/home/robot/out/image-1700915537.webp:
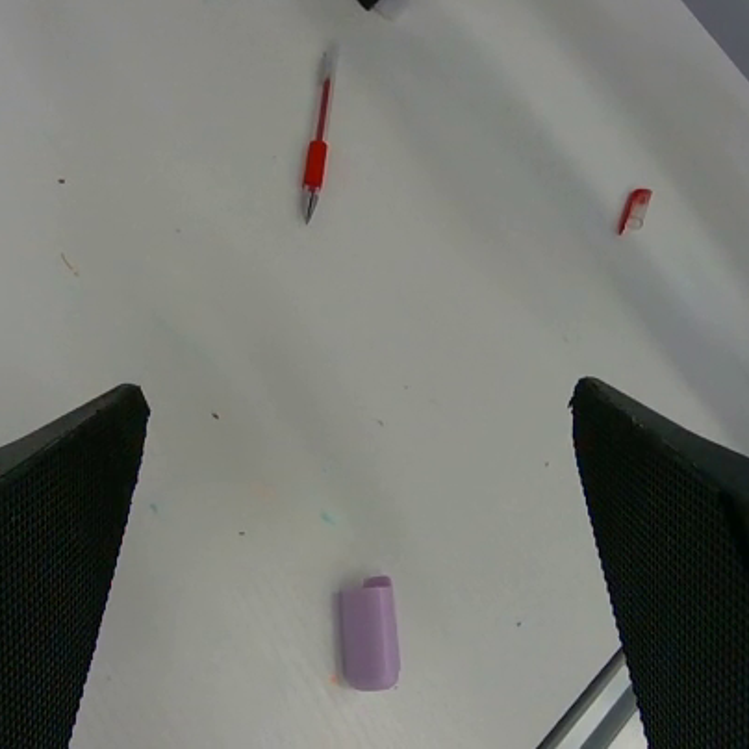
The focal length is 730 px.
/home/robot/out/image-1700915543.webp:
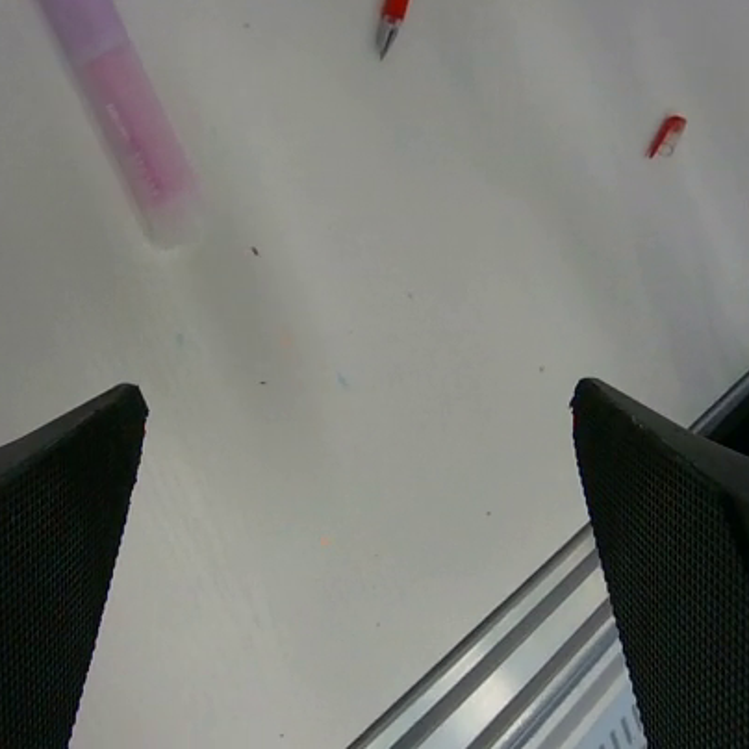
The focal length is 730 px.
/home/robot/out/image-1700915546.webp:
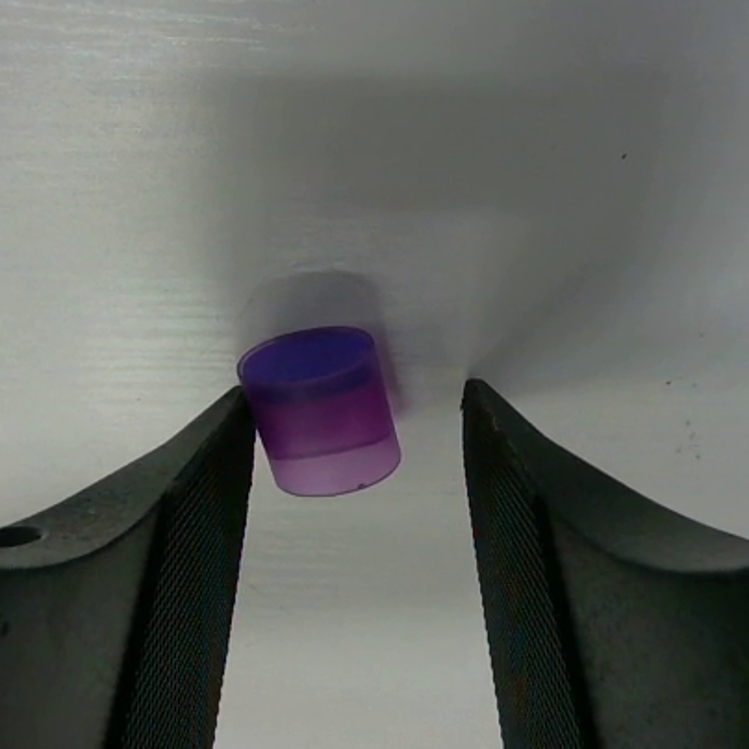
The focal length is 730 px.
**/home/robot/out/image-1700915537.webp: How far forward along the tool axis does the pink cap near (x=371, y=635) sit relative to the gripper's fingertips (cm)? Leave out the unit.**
0.7

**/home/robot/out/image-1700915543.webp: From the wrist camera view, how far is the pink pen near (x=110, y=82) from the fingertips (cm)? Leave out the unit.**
16.8

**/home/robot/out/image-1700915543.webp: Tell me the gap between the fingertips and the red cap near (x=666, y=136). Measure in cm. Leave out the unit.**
41.6

